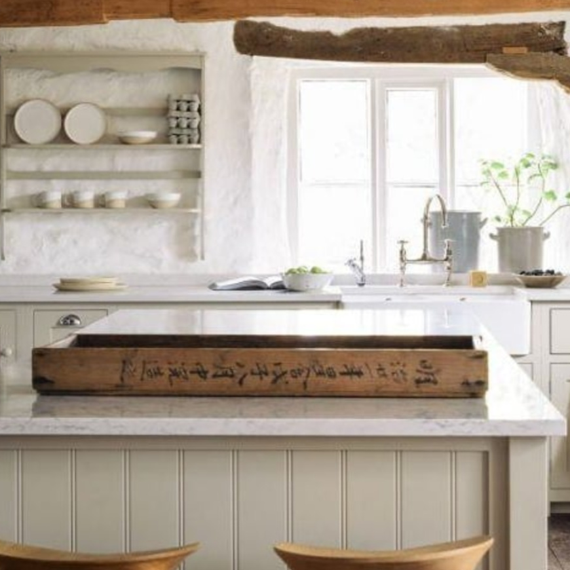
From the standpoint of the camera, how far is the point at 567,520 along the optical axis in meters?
4.88

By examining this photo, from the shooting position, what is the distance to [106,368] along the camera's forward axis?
2.13 meters

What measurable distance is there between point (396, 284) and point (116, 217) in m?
1.50

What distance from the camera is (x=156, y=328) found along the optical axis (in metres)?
2.57

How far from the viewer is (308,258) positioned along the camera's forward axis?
5.84m

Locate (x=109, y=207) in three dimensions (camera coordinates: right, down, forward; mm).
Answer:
(-887, -393, 5509)

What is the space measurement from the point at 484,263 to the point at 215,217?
1448mm

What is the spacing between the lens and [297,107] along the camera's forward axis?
579 cm

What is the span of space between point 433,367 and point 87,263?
380 centimetres

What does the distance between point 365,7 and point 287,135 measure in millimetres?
883

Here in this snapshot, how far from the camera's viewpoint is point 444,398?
2094mm

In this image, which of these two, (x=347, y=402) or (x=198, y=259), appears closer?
(x=347, y=402)

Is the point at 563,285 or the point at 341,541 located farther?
the point at 563,285

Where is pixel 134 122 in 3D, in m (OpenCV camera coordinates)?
(-0.78, -0.84, 5.62)

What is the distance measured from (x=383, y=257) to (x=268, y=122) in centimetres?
94

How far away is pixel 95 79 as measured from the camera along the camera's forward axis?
5599 mm

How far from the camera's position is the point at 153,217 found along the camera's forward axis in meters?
5.63

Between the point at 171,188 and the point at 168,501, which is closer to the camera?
the point at 168,501

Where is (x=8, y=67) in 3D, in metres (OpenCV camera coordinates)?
(-1.41, -1.11, 5.56)

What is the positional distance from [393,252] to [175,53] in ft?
5.07

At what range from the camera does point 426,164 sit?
19.1ft
